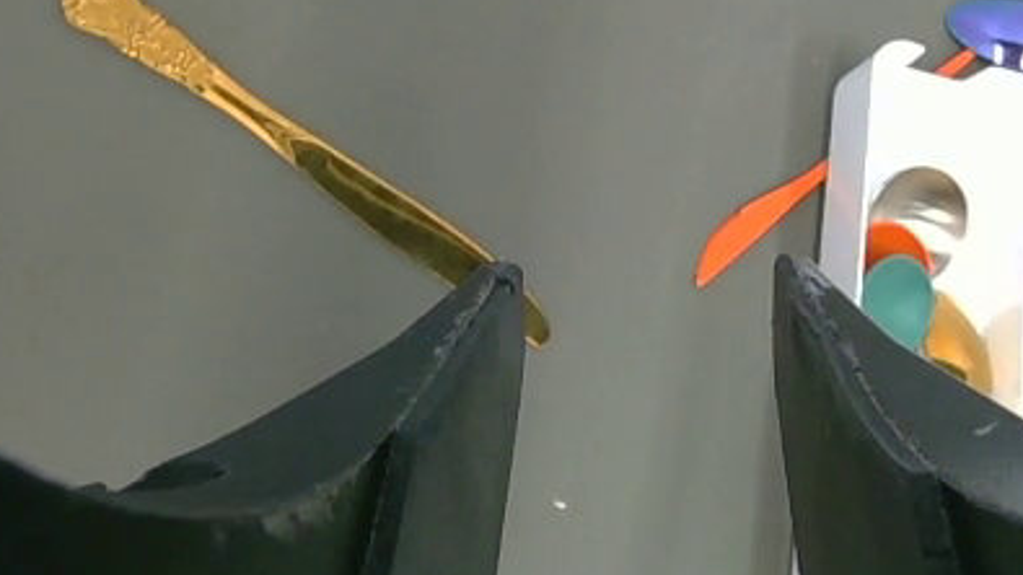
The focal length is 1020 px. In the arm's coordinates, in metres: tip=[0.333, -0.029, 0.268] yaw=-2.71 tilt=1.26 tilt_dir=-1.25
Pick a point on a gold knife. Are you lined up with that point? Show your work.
Gold knife: pixel (102, 6)
Spot straight below the gripper: (442, 435)
Offset right in the image: about -0.141 m
Offset up in the image: about 0.154 m
Image right, in the arm's axes = (cos(yaw), sin(yaw)) = (cos(-2.71), sin(-2.71)) = (-0.908, -0.418)
Image up, in the arm's axes = (-sin(yaw), cos(yaw)) = (0.418, -0.908)
Move = offset right * image right + offset up * image up = -0.141 * (-0.908, -0.418) + 0.154 * (0.418, -0.908) = (0.192, -0.081) m
Target = tip + move = (0.333, -0.029) + (0.192, -0.081) = (0.525, -0.110) m
Length of the move = sqrt(0.192^2 + (-0.081)^2) = 0.208 m
Lined up (within 0.02 m)? 0.208 >= 0.02, so no
